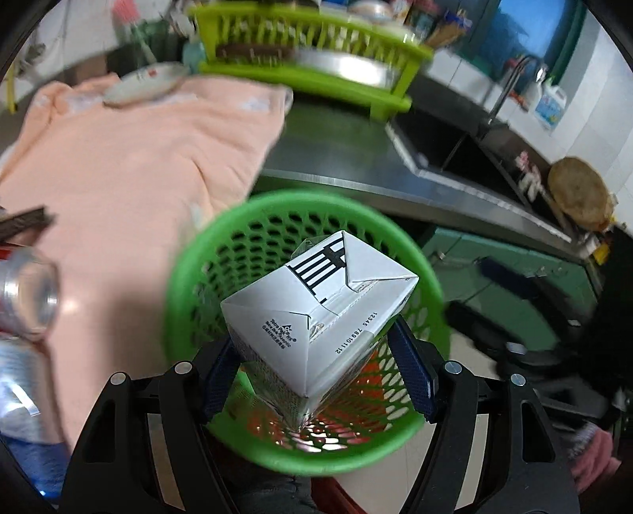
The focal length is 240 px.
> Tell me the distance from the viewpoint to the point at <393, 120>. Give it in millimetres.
436 mm
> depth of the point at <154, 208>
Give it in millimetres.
172 mm
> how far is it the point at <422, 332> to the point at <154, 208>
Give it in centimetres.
29.4 cm
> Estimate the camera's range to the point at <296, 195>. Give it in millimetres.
255 mm
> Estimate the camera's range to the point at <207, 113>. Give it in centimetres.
25.9 cm
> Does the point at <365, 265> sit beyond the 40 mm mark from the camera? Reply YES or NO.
YES
